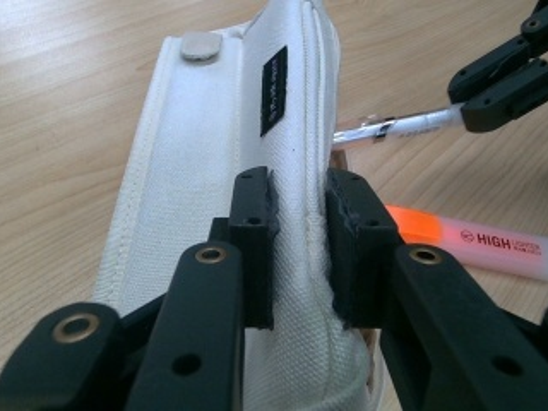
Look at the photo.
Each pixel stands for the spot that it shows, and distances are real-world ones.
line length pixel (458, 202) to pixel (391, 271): 18 cm
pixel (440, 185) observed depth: 24 cm
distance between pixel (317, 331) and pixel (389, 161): 18 cm
